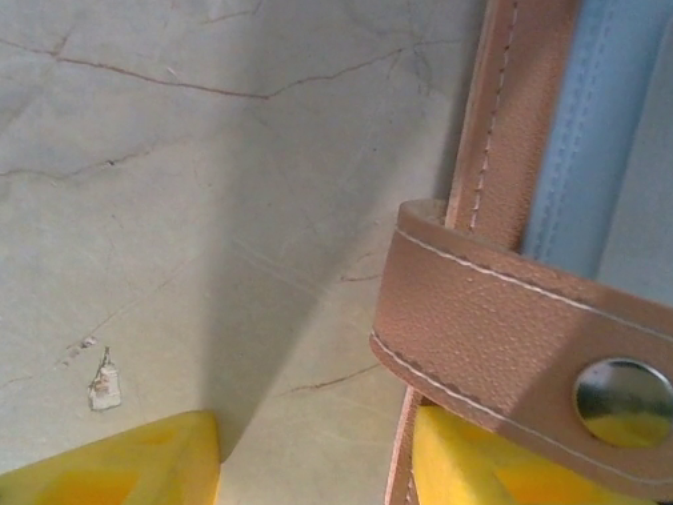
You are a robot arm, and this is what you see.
### Give me the depth of the table @ x=91, y=115.
0.074 m

### What's the z-distance of the closing strap @ x=491, y=315 from the camera?
0.062 m

### Tell me the distance from the camera to the spot at x=305, y=175.
0.081 m

### Ranking the round shiny metal snap @ x=624, y=401 and the spot at x=289, y=459 by distance from the camera, which comes out farther?
the spot at x=289, y=459

